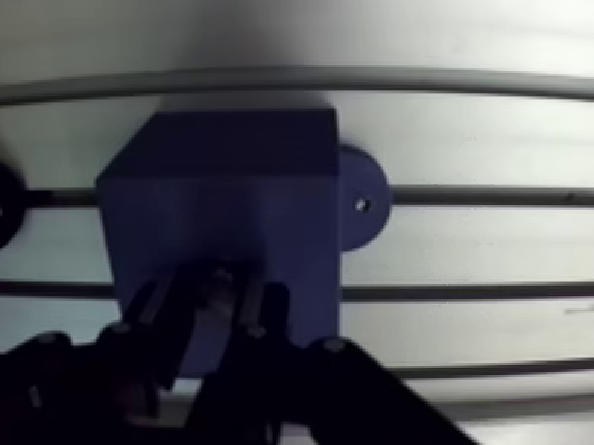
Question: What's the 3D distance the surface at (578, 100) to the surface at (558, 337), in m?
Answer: about 0.125 m

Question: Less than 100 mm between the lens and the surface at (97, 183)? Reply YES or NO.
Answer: NO

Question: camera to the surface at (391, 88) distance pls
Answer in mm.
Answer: about 225 mm

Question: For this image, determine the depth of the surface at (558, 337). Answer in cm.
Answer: about 27.5 cm

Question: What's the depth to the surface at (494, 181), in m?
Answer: about 0.238 m

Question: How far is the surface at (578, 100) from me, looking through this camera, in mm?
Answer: about 220 mm

